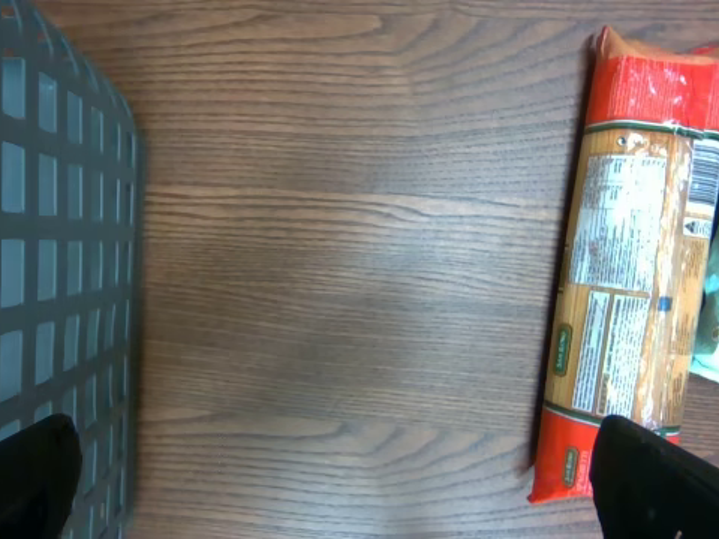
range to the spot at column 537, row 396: 343 mm
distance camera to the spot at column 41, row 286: 203 mm
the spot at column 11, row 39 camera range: 173 mm
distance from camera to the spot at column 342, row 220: 341 mm
